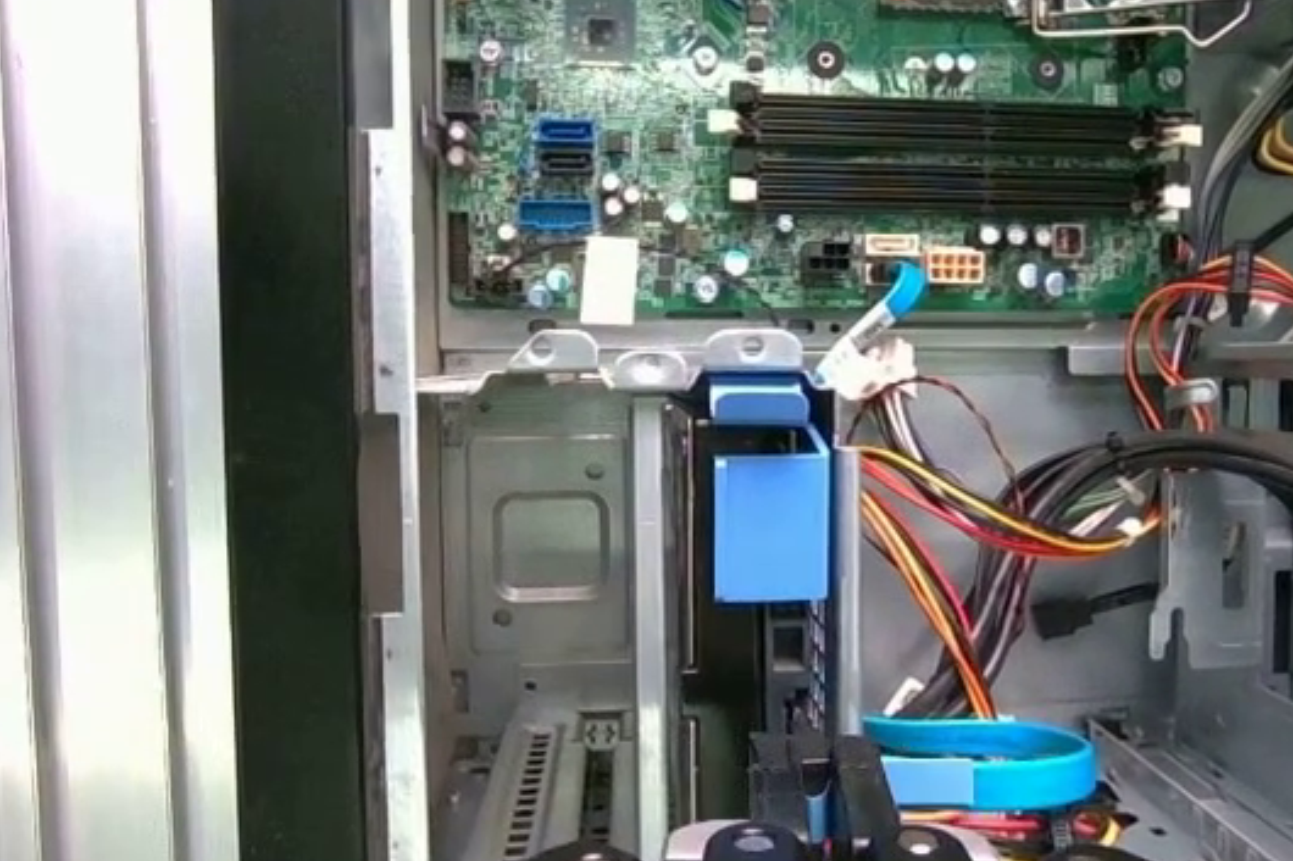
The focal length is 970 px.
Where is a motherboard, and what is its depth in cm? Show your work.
Position in the image: (740, 50)
Edge pixels: (440, 62), (1184, 62)
Apparent span = 1184 - 440 = 744 px
True span: about 24.0 cm
Depth = focal length * true span / apparent span = 970 * 24.0 / 744 = 31.3 cm
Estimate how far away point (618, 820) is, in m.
0.242
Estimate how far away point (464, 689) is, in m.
0.314
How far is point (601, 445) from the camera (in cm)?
31.7
